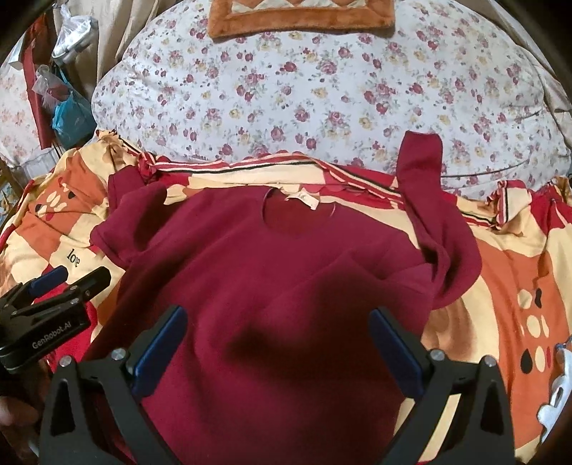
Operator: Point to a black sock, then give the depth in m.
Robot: Can't see any black sock.
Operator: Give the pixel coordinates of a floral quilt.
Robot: (x=322, y=89)
